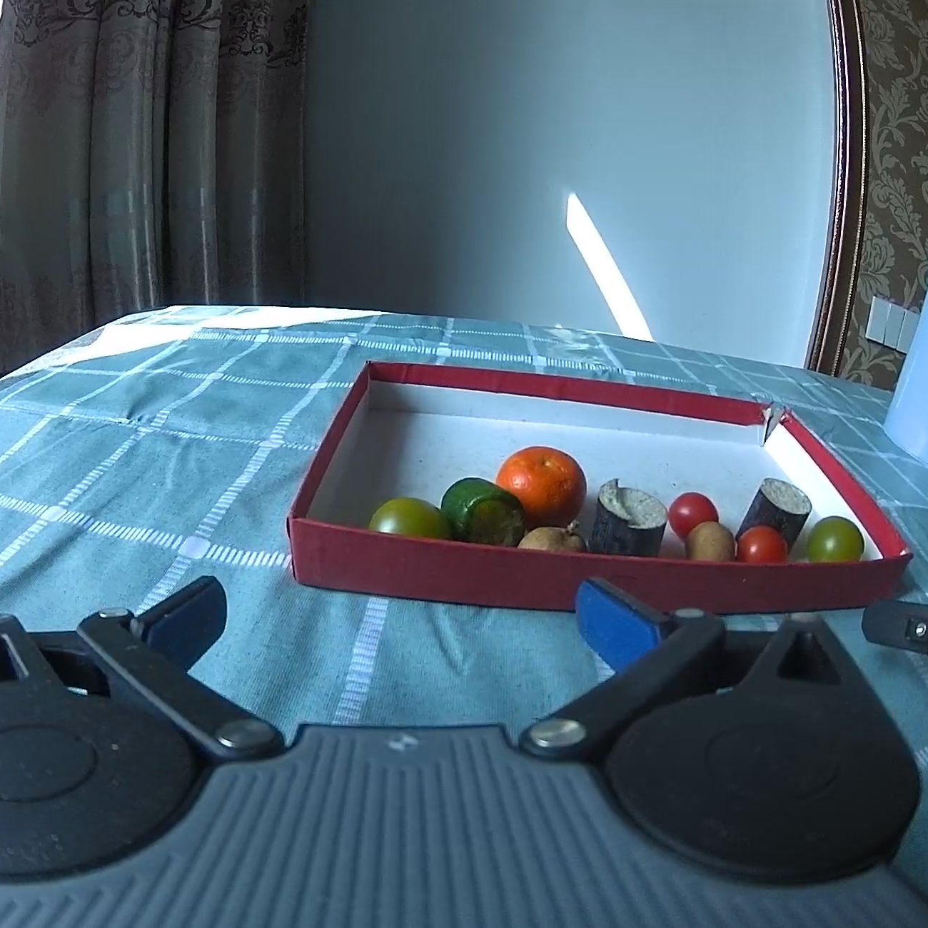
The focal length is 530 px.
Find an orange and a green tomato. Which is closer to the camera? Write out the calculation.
Orange: at (541, 486), depth ≈ 23.7 cm
Green tomato: at (409, 518), depth ≈ 20.9 cm
Compare the depths: 20.9 < 23.7
Closer to the camera: green tomato
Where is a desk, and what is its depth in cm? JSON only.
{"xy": [61, 515], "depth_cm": 24.1}
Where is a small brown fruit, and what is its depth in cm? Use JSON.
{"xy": [552, 540], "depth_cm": 20.7}
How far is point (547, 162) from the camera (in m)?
1.004
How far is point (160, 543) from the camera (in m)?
0.230
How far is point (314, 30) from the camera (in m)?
1.027
